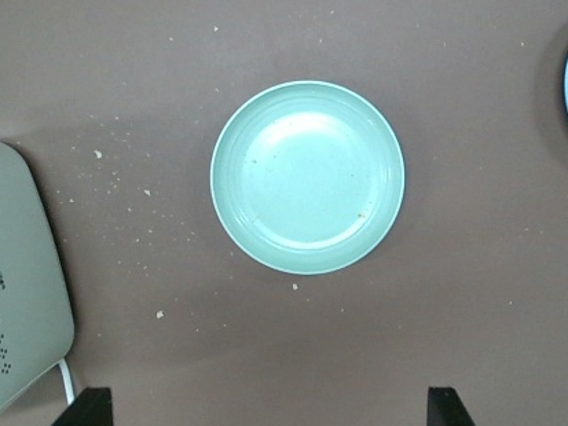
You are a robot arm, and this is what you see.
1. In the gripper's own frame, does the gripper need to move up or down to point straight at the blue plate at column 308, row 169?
Up.
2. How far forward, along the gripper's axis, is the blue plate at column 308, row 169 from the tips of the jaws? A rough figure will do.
40 cm.
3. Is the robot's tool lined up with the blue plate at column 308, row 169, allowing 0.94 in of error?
No.
